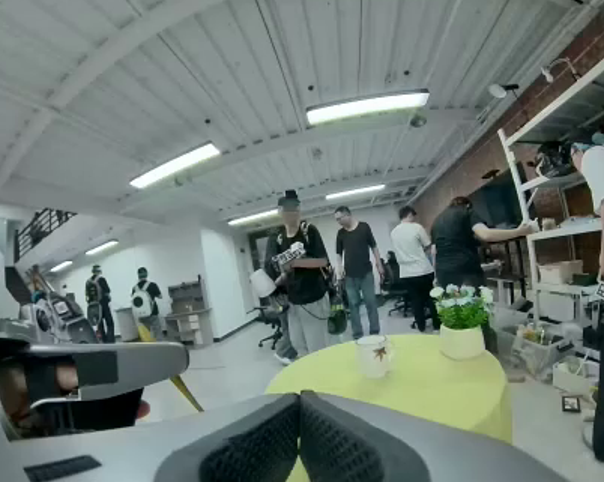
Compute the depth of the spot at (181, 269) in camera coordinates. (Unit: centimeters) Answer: 443.9
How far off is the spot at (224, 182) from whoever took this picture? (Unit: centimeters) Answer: 411.6
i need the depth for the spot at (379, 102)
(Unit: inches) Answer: 86.3
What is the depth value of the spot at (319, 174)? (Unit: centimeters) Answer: 467.7
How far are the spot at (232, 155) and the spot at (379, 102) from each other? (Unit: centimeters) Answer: 210.3
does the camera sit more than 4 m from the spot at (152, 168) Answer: No.
